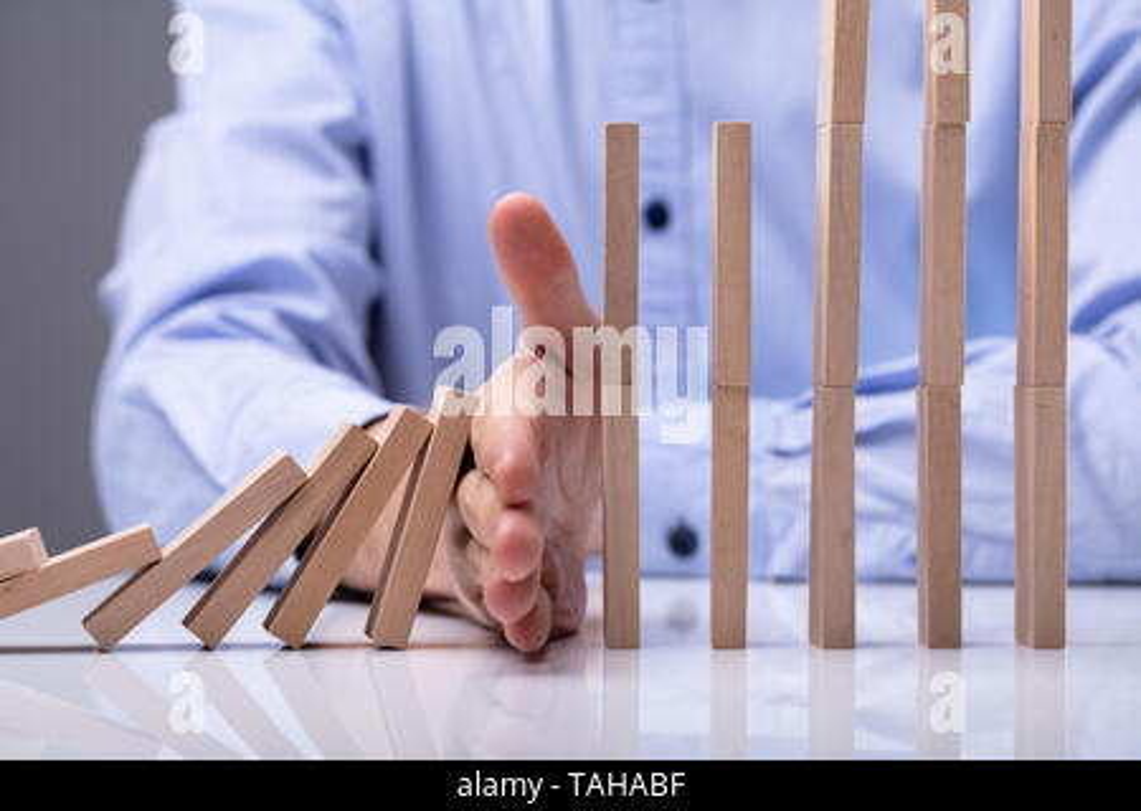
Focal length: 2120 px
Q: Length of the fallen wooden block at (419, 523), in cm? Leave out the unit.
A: 7.5
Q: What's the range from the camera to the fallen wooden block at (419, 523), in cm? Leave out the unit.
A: 60.2
